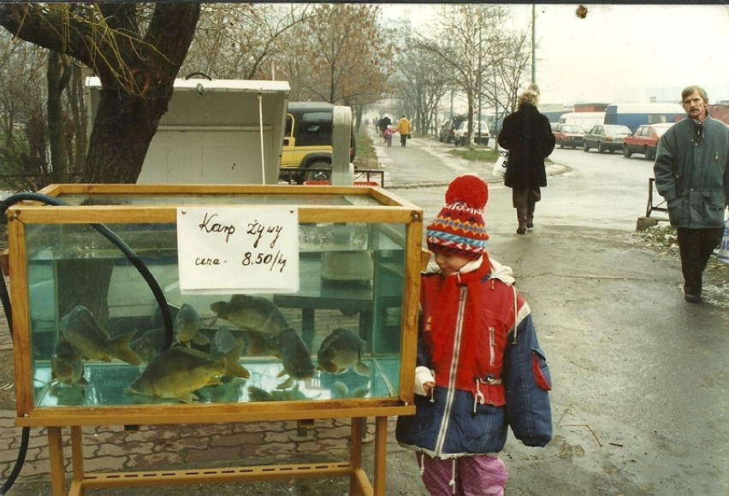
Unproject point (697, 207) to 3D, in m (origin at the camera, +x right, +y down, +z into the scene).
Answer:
(2.84, -0.35, 6.68)

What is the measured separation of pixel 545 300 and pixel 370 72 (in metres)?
20.6

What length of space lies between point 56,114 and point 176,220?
9749 millimetres

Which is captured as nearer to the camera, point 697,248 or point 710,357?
point 710,357

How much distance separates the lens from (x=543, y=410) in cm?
271

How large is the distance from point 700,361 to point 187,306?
14.3 feet

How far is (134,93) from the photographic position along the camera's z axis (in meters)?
4.89

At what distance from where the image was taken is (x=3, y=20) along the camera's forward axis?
427 cm

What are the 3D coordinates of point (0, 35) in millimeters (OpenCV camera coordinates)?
(-4049, -2365, 8727)

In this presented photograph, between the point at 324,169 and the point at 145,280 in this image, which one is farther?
the point at 324,169

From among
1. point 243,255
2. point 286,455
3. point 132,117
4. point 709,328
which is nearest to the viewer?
point 243,255

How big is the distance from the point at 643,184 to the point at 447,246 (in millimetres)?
19781

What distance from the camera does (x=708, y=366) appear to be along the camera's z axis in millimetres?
5594

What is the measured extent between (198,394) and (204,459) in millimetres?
1577

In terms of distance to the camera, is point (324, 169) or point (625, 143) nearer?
point (324, 169)

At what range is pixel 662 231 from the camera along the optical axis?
11.3 meters

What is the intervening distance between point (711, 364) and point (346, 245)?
3978 mm

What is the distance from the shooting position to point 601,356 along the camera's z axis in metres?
5.90

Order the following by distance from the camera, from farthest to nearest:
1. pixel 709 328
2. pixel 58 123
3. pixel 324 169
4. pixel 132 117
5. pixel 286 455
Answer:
pixel 324 169 → pixel 58 123 → pixel 709 328 → pixel 132 117 → pixel 286 455

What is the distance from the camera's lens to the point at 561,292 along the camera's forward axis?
782cm

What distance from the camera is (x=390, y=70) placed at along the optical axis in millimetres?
30797

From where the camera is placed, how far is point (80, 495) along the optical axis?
321cm

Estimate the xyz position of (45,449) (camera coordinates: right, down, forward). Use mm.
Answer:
(-1700, 1074, 4184)
